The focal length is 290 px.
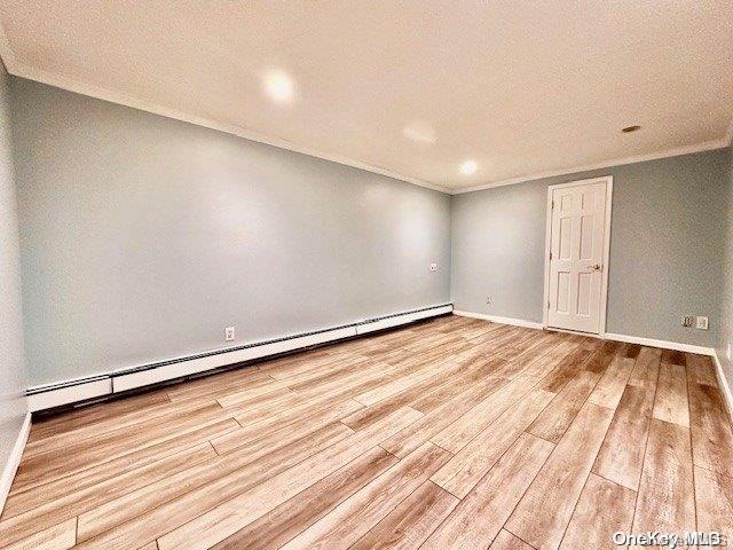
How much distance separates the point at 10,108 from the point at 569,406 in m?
4.23

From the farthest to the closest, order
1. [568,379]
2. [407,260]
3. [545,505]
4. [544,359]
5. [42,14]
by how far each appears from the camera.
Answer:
[407,260]
[544,359]
[568,379]
[42,14]
[545,505]

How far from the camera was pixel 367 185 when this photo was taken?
3928 mm

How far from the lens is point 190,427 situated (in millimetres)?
1827

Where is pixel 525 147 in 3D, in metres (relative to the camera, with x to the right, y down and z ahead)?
(1.78, -1.43, 3.20)

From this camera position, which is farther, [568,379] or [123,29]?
[568,379]

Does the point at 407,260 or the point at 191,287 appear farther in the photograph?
the point at 407,260

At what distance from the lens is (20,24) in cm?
153

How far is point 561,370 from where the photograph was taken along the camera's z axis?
2736mm

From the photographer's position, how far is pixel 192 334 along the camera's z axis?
2553 mm

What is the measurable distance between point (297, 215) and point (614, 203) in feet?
13.0

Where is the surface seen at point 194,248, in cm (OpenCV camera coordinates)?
(-153, -24, 254)

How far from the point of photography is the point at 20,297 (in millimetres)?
1797

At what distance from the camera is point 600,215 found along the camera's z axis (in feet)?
12.3

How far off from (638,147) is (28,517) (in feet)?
17.8

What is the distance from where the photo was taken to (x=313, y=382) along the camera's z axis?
249 cm

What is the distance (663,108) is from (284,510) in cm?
380

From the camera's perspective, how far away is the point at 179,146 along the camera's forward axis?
2.46m

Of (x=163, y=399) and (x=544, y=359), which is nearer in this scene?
(x=163, y=399)

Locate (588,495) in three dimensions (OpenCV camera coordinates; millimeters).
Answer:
(1000, 995, 1289)

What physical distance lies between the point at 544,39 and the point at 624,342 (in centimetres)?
372

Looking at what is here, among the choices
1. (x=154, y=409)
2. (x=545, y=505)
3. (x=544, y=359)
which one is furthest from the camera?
(x=544, y=359)

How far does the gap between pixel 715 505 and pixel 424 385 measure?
156 cm
